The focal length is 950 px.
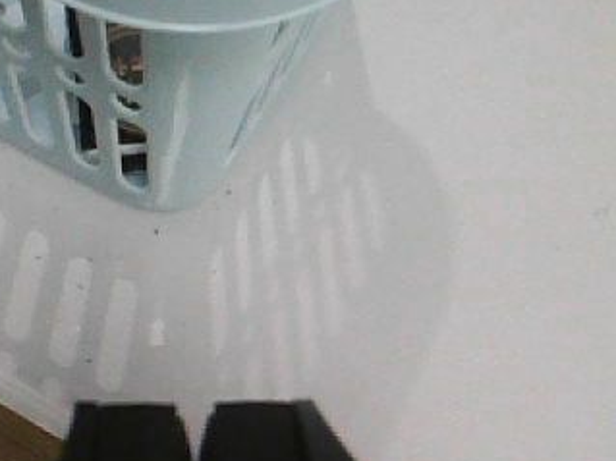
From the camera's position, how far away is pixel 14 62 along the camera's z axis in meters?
0.29

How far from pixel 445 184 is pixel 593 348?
0.08 meters

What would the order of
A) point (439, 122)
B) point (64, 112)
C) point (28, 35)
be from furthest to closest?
point (439, 122), point (64, 112), point (28, 35)

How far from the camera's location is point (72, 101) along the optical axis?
1.023 feet

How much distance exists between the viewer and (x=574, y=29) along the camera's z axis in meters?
0.44

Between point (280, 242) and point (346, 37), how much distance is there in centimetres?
10.4

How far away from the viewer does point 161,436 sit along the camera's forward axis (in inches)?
4.06

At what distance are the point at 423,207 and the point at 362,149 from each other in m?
0.03

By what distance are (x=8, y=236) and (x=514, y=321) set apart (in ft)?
0.64

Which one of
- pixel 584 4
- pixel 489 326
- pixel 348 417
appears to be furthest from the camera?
pixel 584 4

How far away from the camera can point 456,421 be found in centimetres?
35.5

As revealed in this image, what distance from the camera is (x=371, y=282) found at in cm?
37.2

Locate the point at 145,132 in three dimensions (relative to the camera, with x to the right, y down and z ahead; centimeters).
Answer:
(-5.2, -3.2, 30.2)

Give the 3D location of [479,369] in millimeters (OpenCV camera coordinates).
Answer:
(62, 51, 365)

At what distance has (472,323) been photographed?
0.37 meters

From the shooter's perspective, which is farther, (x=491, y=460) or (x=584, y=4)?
(x=584, y=4)

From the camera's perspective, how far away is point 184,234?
365 millimetres

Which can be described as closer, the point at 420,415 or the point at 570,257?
the point at 420,415

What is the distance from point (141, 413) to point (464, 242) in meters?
0.29

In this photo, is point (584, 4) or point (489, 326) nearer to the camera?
point (489, 326)

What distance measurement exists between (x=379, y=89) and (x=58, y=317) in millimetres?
166

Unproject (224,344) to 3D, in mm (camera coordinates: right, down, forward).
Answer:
(-31, 42, 350)

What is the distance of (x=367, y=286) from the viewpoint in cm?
37.1
